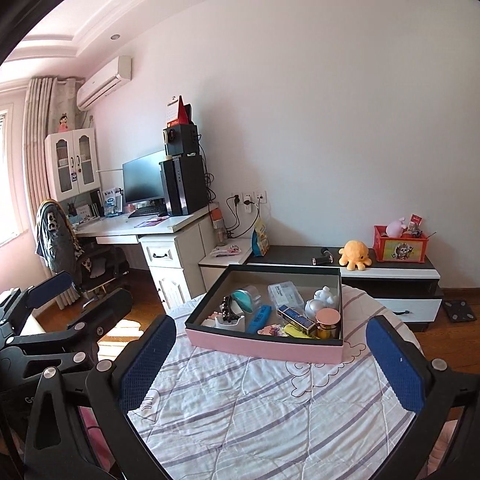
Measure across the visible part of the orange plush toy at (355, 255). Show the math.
True size ≈ 16.7 cm
Edges: (340, 255), (369, 255)
Apparent size = 369 - 340 = 29 px
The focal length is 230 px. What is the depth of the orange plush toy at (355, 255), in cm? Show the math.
Depth = focal length · true size / apparent size = 230 · 16.7 / 29 = 132.4 cm
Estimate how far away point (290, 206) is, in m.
1.513
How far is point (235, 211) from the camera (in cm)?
160.6
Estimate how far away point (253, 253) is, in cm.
152.4
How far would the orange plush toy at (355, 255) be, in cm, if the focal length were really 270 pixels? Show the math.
Depth = focal length · true size / apparent size = 270 · 16.7 / 29 = 155.5 cm
